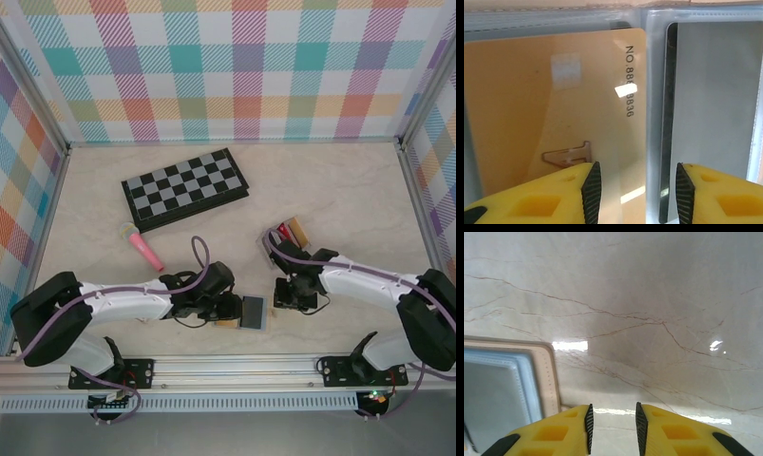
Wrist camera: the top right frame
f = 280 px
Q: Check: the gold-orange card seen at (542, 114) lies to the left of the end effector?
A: yes
